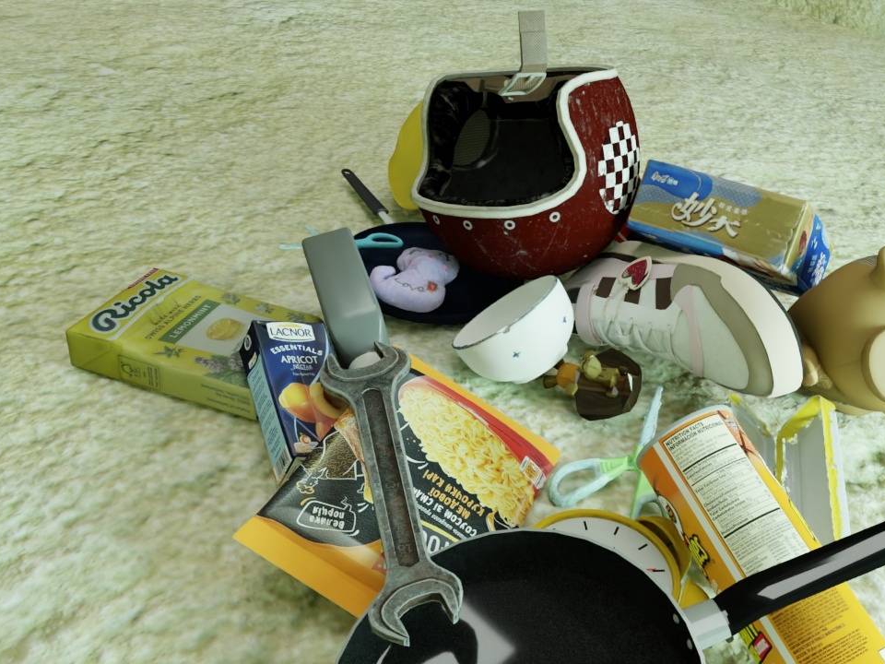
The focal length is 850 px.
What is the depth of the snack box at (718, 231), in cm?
84.0
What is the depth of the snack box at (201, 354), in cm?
72.4
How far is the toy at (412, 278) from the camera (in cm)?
83.3
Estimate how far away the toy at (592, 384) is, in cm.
75.3
